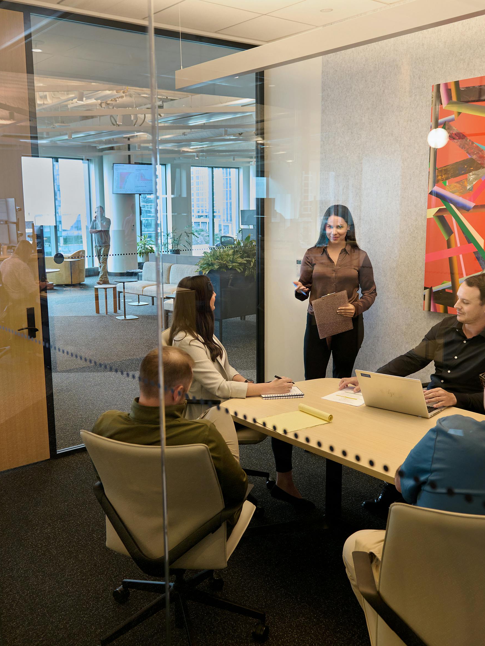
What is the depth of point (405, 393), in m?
2.531
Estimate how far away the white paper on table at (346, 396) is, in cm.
279.3
